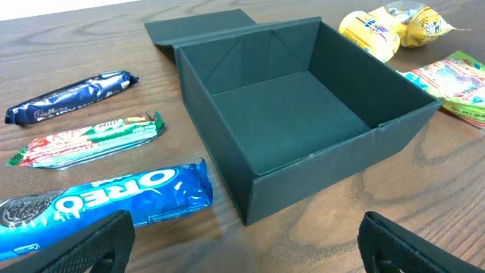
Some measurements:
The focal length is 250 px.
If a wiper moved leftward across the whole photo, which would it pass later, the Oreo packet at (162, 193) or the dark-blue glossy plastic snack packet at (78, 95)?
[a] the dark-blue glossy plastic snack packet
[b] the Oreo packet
[a] the dark-blue glossy plastic snack packet
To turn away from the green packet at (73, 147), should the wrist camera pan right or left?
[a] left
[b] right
[b] right
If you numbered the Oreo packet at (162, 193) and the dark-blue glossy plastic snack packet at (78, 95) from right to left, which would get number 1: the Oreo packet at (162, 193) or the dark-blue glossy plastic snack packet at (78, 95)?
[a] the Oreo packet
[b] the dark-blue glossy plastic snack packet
[a] the Oreo packet
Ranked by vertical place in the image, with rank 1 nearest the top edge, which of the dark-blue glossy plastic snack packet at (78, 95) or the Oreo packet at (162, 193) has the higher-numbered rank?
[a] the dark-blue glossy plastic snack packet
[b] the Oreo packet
[b] the Oreo packet
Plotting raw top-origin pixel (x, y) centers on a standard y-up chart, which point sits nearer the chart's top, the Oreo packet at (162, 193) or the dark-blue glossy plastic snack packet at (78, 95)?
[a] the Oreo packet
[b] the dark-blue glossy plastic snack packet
[a] the Oreo packet
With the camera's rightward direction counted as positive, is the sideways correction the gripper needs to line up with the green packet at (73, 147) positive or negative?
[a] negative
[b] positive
[a] negative
